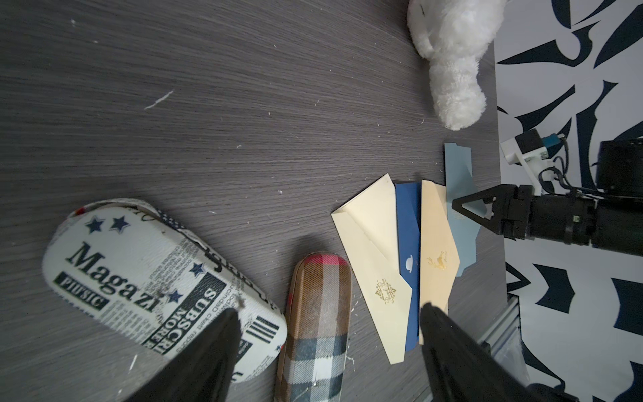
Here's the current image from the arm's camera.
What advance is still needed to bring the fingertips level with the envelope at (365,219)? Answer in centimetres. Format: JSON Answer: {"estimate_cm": 17.1}
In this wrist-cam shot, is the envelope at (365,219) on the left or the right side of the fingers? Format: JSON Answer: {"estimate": "right"}
